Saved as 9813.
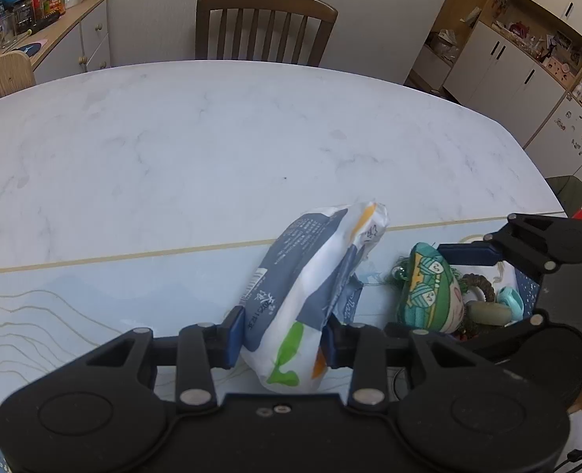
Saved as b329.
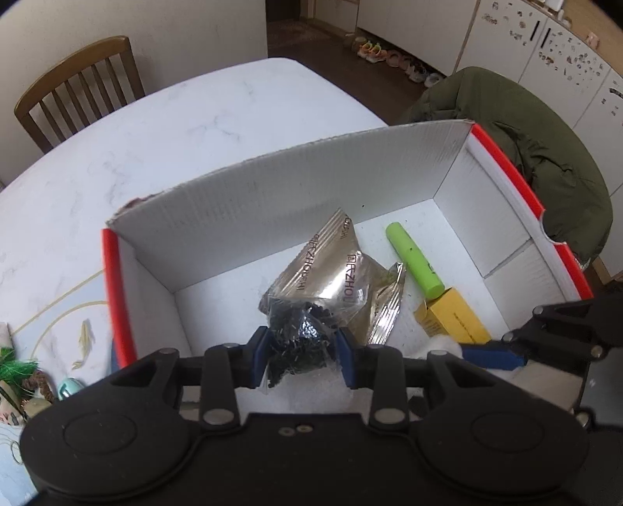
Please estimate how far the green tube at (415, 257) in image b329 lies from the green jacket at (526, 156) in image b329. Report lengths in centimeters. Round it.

around 47 cm

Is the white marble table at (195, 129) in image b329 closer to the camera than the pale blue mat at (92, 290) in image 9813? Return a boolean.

false

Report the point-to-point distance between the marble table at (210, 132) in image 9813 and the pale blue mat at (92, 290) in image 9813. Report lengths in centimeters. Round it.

around 18 cm

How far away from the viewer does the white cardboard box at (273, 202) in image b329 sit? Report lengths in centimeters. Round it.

around 19 cm

